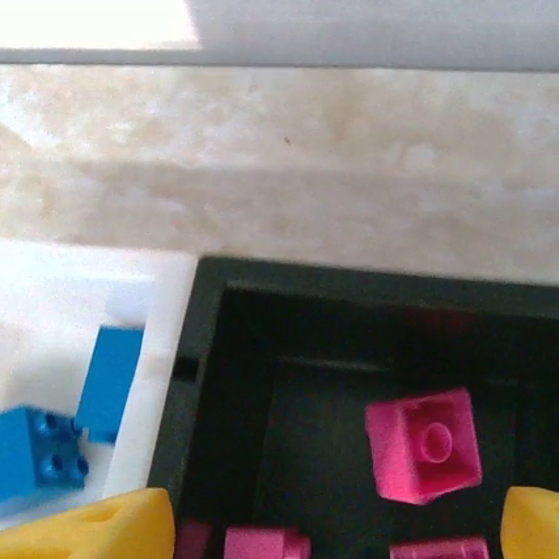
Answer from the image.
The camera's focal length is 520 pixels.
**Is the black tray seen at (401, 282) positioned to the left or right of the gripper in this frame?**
right

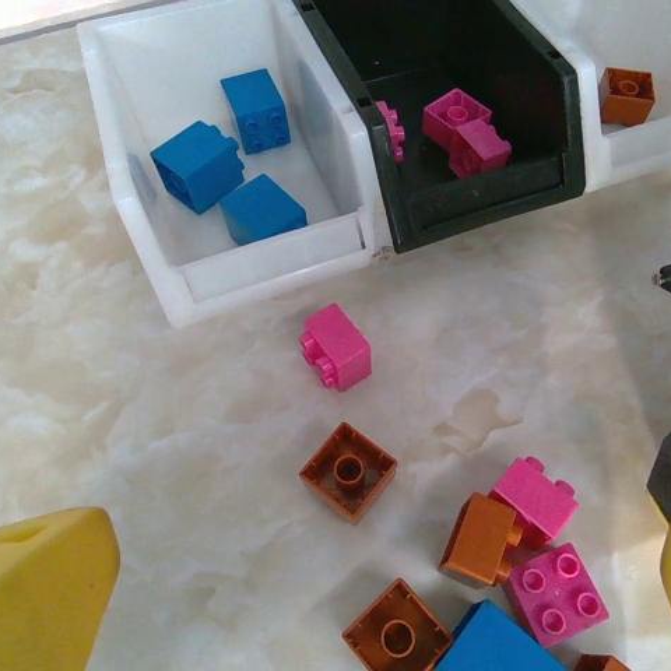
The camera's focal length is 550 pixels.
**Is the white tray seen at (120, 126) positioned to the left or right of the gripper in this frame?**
left

